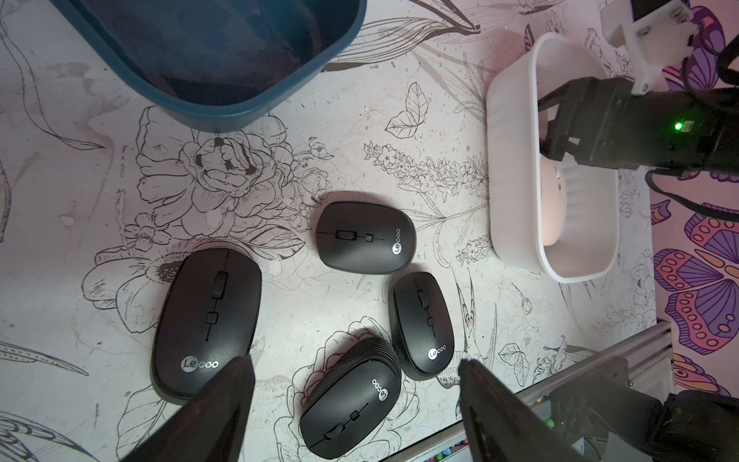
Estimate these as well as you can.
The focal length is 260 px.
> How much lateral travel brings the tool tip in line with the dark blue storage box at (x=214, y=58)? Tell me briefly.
From here, 0.108 meters to the left.
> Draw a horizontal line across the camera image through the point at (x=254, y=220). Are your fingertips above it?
No.
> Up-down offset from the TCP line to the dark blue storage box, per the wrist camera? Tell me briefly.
0.106 meters up.
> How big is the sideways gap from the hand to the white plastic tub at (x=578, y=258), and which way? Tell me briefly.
0.278 meters to the right, approximately.
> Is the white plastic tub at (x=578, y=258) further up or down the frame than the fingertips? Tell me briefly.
The white plastic tub at (x=578, y=258) is further up in the frame.
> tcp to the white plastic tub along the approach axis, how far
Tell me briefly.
0.210 meters.
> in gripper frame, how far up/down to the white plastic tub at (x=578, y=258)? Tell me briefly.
Go 0.092 meters down.
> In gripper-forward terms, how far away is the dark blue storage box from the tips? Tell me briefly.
Roughly 0.165 meters.
